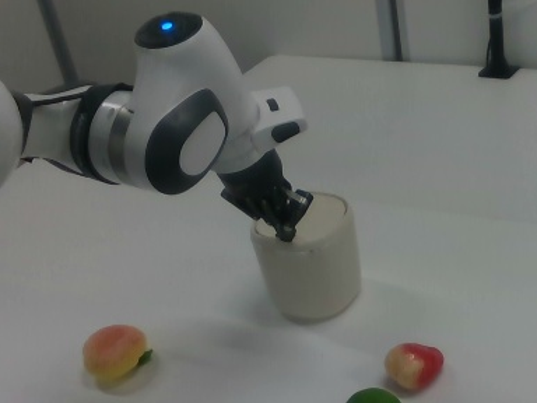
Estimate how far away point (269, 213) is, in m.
1.052
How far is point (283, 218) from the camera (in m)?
1.074
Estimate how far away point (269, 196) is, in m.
1.027
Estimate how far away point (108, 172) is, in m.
0.849
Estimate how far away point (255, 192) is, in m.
0.992
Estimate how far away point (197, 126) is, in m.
0.830
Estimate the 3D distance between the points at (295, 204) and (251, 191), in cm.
6.6
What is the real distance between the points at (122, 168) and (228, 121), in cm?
12.7
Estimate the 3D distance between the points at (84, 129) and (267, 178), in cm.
22.2
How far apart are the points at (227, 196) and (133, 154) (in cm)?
26.1
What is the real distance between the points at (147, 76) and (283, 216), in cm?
30.2
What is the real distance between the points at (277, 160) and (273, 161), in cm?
1.3
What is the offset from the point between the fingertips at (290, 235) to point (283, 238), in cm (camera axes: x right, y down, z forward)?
-0.8, 0.4, -1.2
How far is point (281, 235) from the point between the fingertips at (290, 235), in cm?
1.9
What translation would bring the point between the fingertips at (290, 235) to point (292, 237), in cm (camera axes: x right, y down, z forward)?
0.6, 0.2, -1.8
